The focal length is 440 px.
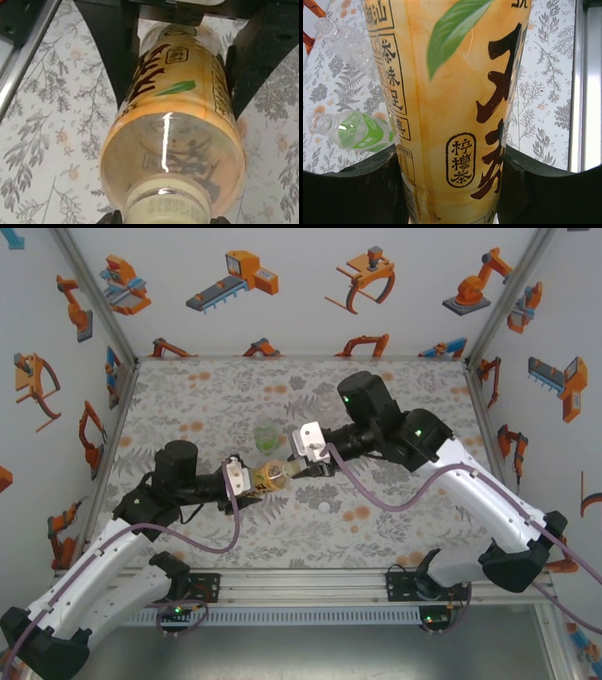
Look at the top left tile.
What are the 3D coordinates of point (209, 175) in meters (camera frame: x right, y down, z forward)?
(0.023, 0.024, 0.164)

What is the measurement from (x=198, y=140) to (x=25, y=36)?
37.5 cm

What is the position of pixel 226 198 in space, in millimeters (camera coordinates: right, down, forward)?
(31, 35, 172)

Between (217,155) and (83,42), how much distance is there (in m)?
0.377

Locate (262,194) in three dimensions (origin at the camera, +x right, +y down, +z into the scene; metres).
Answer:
(0.138, 0.100, 0.517)

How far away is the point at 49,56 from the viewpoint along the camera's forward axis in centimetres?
49.8

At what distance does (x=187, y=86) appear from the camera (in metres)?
0.181

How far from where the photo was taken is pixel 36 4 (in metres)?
0.507

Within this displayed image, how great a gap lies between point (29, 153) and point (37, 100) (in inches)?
2.33

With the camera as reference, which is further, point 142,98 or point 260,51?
point 260,51

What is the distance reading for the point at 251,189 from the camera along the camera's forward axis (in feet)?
1.688

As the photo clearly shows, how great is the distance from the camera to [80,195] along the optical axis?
1.495 ft

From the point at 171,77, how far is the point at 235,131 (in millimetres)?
37

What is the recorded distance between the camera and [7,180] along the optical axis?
1.447 ft

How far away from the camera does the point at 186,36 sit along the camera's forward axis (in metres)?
0.234

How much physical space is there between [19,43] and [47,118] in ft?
0.282

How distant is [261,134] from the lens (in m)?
0.544

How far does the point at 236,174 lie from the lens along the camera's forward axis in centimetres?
17.0
